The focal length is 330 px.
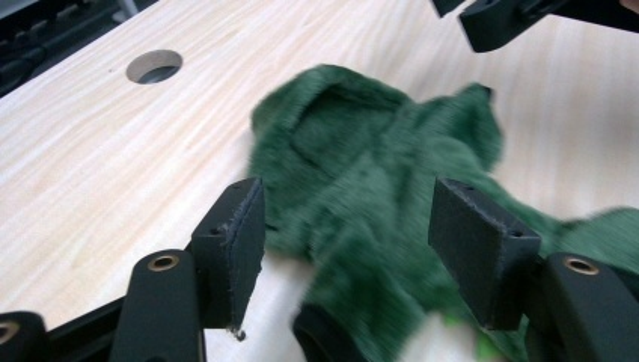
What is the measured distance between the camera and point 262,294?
0.177 meters

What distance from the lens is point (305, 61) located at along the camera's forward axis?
293 millimetres

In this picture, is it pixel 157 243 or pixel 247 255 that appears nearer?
pixel 247 255

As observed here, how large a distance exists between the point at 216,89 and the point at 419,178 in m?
0.196

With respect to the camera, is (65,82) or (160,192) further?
(65,82)

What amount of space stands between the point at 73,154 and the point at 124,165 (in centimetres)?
4.3

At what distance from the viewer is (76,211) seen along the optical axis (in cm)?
21.0

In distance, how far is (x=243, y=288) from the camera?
77mm

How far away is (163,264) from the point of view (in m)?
0.067

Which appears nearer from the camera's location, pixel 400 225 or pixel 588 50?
pixel 400 225

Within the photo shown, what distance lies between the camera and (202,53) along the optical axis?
0.303 meters

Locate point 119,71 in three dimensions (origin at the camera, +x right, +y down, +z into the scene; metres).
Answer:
(-0.180, -0.098, 0.292)

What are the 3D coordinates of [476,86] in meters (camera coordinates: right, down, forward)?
(0.089, -0.053, 0.184)

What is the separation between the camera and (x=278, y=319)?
0.170 m

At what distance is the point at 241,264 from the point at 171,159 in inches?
7.17

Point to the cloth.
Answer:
(362, 165)

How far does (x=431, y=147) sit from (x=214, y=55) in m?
0.231

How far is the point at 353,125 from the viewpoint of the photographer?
0.764 feet
